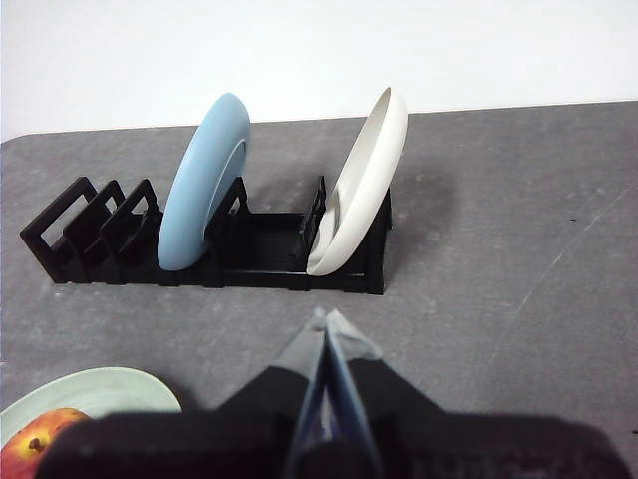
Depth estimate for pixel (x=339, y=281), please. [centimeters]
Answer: 46 centimeters
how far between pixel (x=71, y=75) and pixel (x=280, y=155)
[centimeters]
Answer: 46 centimeters
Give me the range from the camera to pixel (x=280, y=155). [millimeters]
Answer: 717 millimeters
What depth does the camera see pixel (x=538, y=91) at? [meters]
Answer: 0.71 meters
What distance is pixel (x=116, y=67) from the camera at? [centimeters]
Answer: 82 centimeters
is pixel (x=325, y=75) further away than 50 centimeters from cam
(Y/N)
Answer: Y
